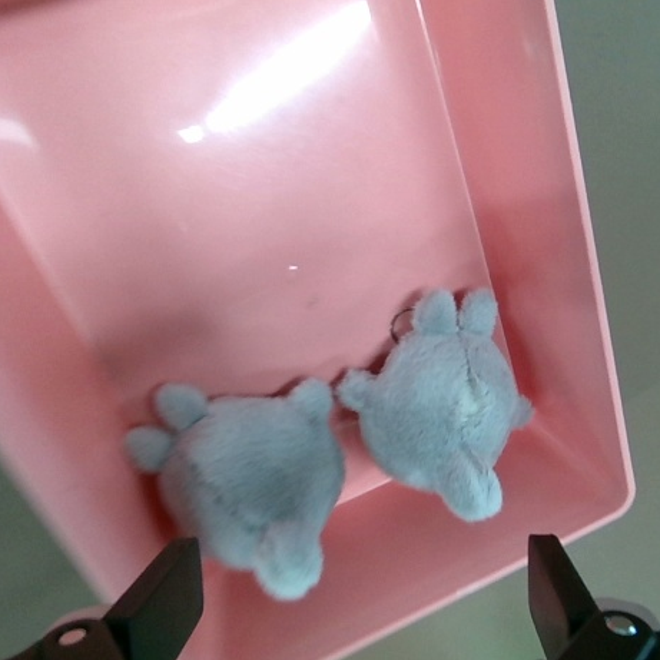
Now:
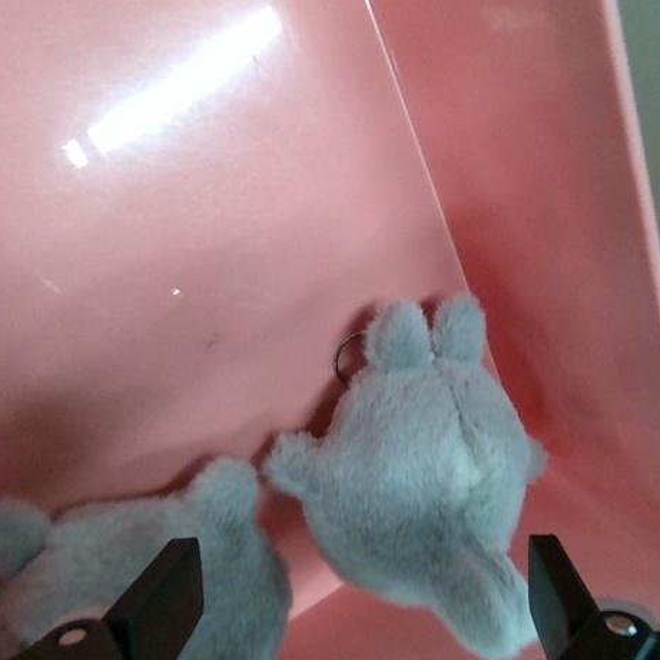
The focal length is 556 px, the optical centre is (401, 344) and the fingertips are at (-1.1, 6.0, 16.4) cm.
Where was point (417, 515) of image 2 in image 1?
[433, 426]
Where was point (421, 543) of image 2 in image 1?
[433, 444]
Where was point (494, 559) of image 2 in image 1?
[478, 459]
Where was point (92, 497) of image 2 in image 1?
[230, 392]
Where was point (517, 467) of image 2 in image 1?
[503, 407]
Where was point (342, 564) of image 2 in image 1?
[381, 455]
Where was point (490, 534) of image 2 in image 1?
[479, 447]
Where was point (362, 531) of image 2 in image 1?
[397, 434]
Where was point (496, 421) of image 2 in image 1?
[493, 376]
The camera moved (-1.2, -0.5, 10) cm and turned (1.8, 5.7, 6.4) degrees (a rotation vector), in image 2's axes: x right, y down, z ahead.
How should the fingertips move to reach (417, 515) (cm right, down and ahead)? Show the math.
Same point in image 1: (433, 426)
Lens distortion: small
Without the rotation = (433, 426) rotated by (-1.8, -5.7, -6.4) degrees = (388, 443)
Disparity in y = 443 - 515 = -72 px
Pixels from centre = 443 - 344 = 99 px
Depth = (focal length * move down - pixels from centre * move ahead) / disparity = (556 * (-0.5) - 99 * 10) / (-72) = (-278 - 990) / (-72) = -1268 / (-72) = 17.6 cm
Right of the camera = (x - centre x) * depth / focal length = (417 - 401) * 17.6 / 556 = 0.5 cm
Down from the camera = (y - centre y) * depth / focal length = (515 - 344) * 17.6 / 556 = 5.4 cm
From the fingertips = (right, down, depth) - fingertips = (0.5, 5.4, 17.6) - (-1.1, 6.0, 16.4) = (1.6, -0.6, 1.2) cm
Between the fingers? maybe
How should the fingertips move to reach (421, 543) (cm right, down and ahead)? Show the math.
Same point in image 1: (433, 444)
Lens distortion: small
Without the rotation = (433, 444) rotated by (-1.8, -5.7, -6.4) degrees = (390, 461)
Disparity in y = 461 - 543 = -82 px
Pixels from centre = 461 - 344 = 117 px
Depth = (focal length * move down - pixels from centre * move ahead) / disparity = (556 * (-0.5) - 117 * 10) / (-82) = (-278 - 1170) / (-82) = -1448 / (-82) = 17.7 cm
Right of the camera = (x - centre x) * depth / focal length = (421 - 401) * 17.7 / 556 = 0.6 cm
Down from the camera = (y - centre y) * depth / focal length = (543 - 344) * 17.7 / 556 = 6.3 cm
From the fingertips = (right, down, depth) - fingertips = (0.6, 6.3, 17.7) - (-1.1, 6.0, 16.4) = (1.7, 0.3, 1.3) cm
Between the fingers? maybe
